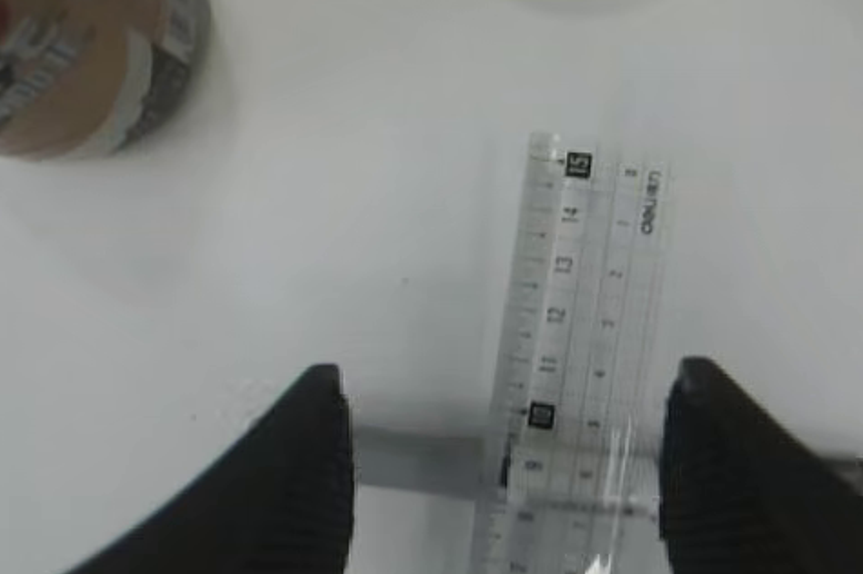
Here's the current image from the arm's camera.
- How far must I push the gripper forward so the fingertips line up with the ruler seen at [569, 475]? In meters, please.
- 0.041 meters
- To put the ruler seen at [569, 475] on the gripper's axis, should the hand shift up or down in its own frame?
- Down
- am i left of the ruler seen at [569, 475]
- Yes
